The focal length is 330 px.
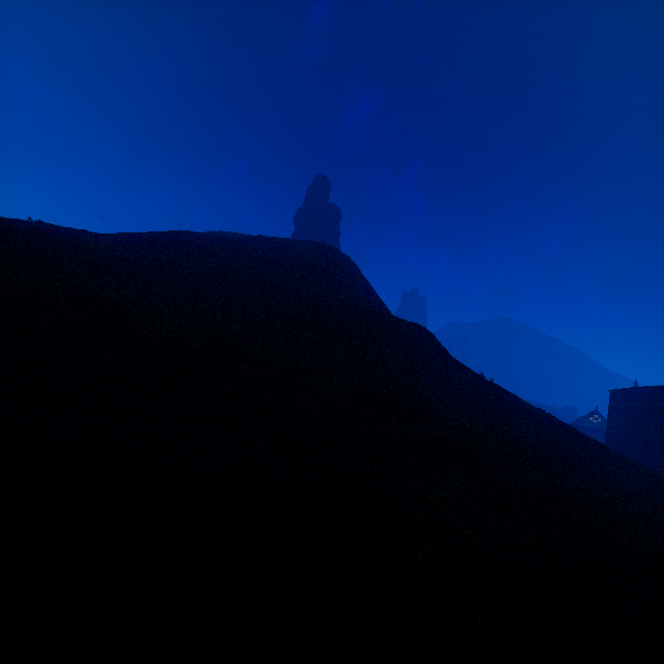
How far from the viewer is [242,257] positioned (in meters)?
36.2

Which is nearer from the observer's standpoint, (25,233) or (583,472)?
(25,233)

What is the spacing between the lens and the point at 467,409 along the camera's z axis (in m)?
27.0

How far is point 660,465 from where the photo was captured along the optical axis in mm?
37594

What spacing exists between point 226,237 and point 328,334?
1166 inches

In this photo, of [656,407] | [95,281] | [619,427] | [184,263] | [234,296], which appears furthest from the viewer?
[619,427]

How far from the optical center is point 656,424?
39.6m

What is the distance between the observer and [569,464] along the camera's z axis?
2294 cm

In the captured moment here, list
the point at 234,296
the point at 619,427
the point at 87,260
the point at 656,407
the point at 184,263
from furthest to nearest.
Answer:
the point at 619,427
the point at 656,407
the point at 184,263
the point at 234,296
the point at 87,260

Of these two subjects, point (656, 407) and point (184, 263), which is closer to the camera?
point (184, 263)

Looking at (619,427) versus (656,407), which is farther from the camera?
(619,427)

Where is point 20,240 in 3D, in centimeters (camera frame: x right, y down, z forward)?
(-1721, -507, 1833)

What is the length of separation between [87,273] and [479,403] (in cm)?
3010

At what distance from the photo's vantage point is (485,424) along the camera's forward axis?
2272cm

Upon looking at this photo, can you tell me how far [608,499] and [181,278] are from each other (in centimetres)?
3192

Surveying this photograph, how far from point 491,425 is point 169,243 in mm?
34096

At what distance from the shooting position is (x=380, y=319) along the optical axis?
28766mm

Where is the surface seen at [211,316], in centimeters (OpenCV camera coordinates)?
(-805, -100, 2212)

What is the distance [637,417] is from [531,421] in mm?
26319

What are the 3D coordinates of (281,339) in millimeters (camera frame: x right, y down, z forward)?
(-3254, 503, 21469)

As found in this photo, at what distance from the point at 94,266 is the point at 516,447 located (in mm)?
29451

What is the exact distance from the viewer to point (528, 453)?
69.7ft

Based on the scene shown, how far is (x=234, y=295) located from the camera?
27359mm
